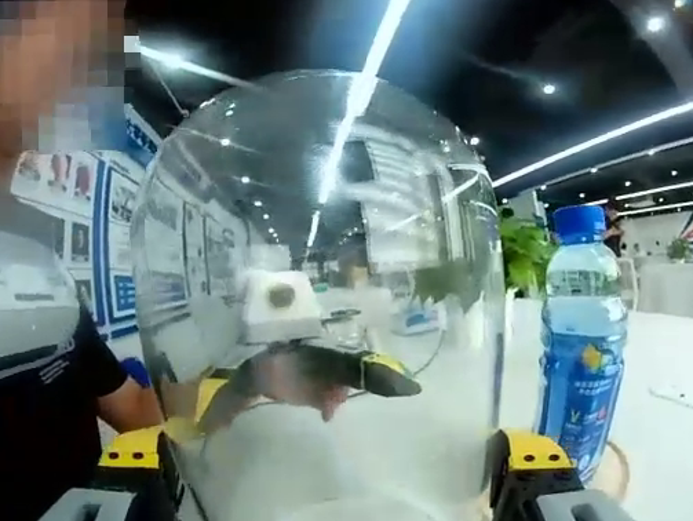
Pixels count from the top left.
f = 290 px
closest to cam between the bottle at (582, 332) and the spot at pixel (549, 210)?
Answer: The bottle at (582, 332).
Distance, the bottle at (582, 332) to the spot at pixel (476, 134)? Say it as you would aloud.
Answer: Three hundred eighty-nine centimetres.
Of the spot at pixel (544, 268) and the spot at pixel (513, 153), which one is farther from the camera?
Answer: The spot at pixel (513, 153).
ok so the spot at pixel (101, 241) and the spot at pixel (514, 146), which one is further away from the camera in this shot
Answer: The spot at pixel (514, 146).
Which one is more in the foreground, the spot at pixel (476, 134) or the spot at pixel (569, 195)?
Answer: The spot at pixel (476, 134).
